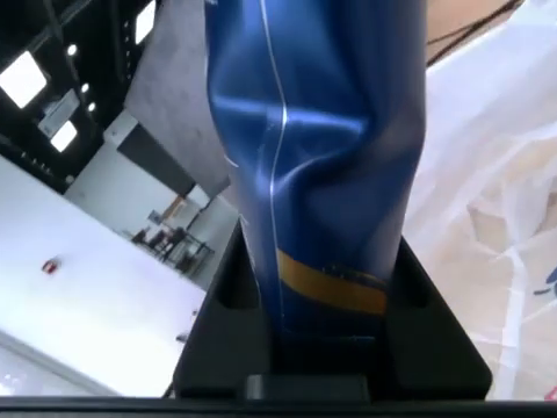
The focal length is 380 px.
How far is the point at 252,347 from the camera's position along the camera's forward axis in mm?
70

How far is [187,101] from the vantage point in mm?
707

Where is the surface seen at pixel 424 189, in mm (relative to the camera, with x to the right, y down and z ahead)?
(88, -11, 226)

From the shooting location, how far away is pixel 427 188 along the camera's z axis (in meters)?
0.226

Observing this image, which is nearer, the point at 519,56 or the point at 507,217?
the point at 519,56

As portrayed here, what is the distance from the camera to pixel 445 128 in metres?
0.204

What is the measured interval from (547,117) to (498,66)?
0.178ft

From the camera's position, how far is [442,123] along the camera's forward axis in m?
0.202

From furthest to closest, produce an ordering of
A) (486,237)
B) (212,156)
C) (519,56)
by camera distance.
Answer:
(212,156), (486,237), (519,56)

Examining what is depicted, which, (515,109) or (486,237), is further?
(486,237)

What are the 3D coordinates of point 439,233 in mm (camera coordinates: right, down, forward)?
(115, 18, 269)

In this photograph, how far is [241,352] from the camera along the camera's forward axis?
0.070 m

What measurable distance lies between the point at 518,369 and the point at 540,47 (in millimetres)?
166

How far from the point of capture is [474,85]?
0.623 feet

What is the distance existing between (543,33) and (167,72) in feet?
2.128

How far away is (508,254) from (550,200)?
4.4 centimetres

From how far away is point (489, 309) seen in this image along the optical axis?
238mm

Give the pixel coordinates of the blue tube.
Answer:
[312, 151]
